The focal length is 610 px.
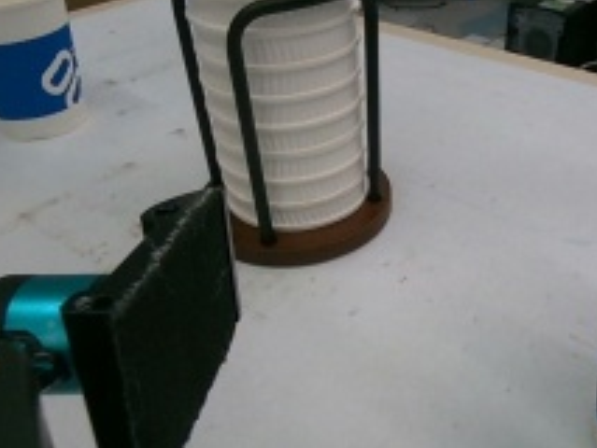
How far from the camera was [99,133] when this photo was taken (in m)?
0.455

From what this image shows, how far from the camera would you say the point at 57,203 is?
0.383m

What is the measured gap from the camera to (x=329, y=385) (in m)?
0.246

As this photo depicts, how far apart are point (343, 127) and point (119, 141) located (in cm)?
20.5

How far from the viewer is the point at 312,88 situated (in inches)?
10.89

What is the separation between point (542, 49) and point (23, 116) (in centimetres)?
145.0

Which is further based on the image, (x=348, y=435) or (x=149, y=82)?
(x=149, y=82)

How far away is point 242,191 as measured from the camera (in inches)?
12.39

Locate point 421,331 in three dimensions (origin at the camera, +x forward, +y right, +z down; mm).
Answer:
(263, 55, 48)

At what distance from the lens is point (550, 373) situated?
23.4 centimetres

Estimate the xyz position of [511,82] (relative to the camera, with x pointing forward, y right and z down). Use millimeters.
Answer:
(470, 170, -113)

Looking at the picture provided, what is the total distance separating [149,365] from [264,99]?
206 mm

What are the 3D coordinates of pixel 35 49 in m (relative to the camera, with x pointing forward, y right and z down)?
(0.419, -0.161, -0.109)

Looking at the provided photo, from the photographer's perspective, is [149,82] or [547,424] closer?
[547,424]

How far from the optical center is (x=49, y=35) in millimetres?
419

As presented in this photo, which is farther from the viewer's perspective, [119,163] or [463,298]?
[119,163]

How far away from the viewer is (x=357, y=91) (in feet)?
0.973

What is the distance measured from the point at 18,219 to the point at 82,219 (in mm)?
37

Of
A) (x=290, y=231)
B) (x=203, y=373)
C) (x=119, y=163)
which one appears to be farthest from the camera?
(x=119, y=163)

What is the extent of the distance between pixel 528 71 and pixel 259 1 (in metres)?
0.318

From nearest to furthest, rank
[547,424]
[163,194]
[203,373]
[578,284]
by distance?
[203,373] → [547,424] → [578,284] → [163,194]

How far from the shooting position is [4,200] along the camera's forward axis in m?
0.393

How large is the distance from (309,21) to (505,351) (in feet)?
0.532
